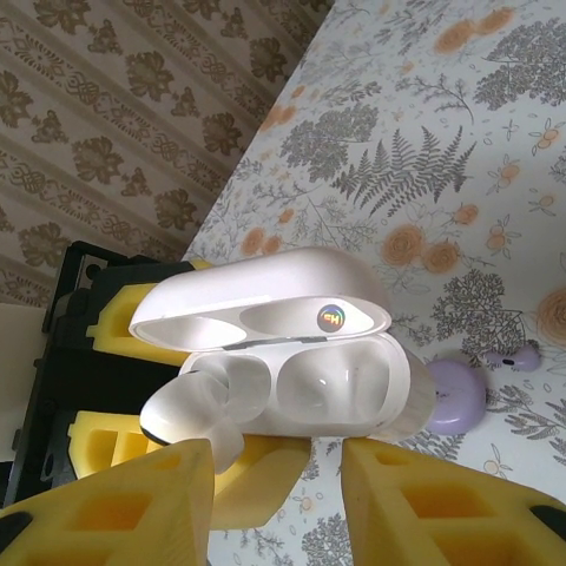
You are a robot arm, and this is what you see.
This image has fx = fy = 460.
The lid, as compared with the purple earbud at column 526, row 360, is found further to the left in the image.
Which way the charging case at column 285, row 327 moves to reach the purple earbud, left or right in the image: right.
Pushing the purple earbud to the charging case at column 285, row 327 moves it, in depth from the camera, closer
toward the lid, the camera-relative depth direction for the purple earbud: closer
